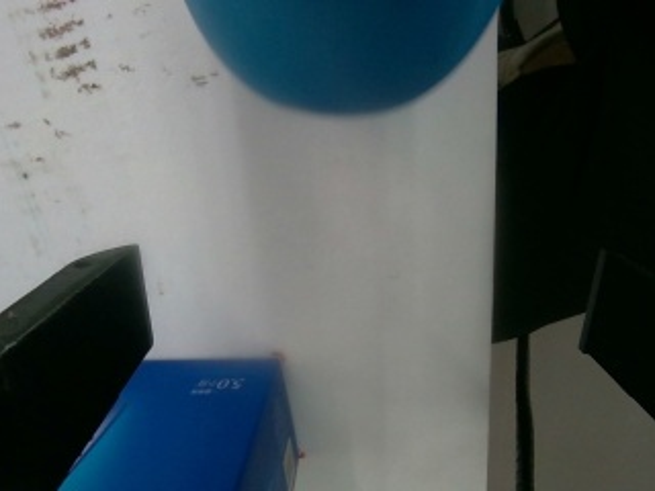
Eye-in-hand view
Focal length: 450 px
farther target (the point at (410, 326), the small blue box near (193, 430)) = the point at (410, 326)
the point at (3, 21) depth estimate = 9.9 in
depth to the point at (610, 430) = 43.5 in
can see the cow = false
